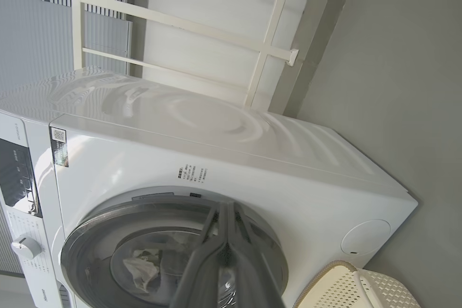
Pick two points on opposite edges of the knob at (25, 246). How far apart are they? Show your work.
Physical span ≈ 5.1 cm
Edges: (17, 238), (35, 256)
Span in pixels = sqrt((35 - 17)^2 + (256 - 238)^2) = 25 px
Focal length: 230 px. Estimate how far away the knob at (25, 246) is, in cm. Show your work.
Depth = focal length * physical span / span in pixels = 230 * 5.1 / 25 = 46.9 cm
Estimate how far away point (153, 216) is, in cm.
38.5
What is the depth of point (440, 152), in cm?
42.9
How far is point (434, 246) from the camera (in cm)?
40.9
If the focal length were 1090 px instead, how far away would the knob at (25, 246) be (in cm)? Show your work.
Depth = focal length * physical span / span in pixels = 1090 * 5.1 / 25 = 222.4 cm
